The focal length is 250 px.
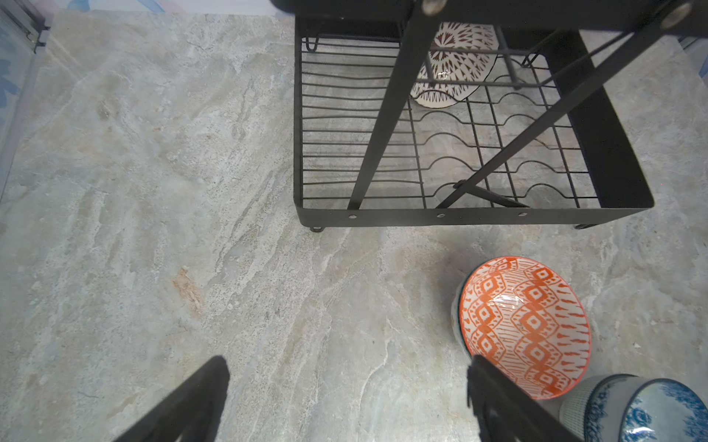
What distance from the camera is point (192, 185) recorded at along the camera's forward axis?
0.983ft

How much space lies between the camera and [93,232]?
27.2cm

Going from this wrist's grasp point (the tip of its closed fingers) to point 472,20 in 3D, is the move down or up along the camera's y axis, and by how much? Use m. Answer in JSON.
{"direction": "up", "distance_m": 0.120}

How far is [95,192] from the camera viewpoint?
284 millimetres

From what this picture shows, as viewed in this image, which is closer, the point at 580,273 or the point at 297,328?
the point at 297,328

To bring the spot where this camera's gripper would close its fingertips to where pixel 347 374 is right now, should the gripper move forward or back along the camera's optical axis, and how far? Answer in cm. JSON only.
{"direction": "forward", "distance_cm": 16.6}

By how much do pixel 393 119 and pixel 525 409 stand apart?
124mm

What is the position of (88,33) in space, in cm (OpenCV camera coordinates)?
(-36.2, -25.0, 34.4)

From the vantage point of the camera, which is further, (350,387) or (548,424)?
(350,387)

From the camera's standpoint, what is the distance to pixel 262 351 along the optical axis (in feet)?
0.847

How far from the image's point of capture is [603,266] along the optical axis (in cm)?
33.0

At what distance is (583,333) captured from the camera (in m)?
0.225

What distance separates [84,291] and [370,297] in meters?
0.300

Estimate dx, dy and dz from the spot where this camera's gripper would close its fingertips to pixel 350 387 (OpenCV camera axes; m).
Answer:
(0.002, 0.108, 0.163)

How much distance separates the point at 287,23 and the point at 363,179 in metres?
0.346

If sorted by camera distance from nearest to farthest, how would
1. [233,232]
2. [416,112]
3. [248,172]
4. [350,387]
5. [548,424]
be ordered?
[548,424], [350,387], [233,232], [248,172], [416,112]

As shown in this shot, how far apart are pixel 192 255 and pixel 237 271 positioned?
0.176 ft

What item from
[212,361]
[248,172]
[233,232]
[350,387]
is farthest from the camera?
[248,172]

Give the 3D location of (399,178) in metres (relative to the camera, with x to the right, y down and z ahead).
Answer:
(0.068, -0.058, 0.334)

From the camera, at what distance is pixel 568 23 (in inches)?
3.68

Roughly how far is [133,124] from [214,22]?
0.192 meters

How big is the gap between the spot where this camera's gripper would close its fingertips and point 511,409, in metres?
0.052

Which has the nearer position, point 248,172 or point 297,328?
point 297,328

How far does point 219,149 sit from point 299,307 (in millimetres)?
213

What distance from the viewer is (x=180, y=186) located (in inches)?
11.72

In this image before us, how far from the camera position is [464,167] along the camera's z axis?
350 millimetres

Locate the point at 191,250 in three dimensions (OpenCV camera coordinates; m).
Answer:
(-0.177, 0.027, 0.279)
